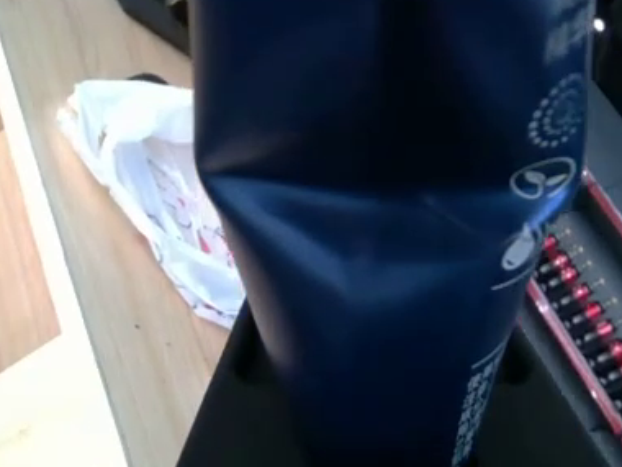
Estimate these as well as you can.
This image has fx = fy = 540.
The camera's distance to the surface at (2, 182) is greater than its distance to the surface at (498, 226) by 112 cm.
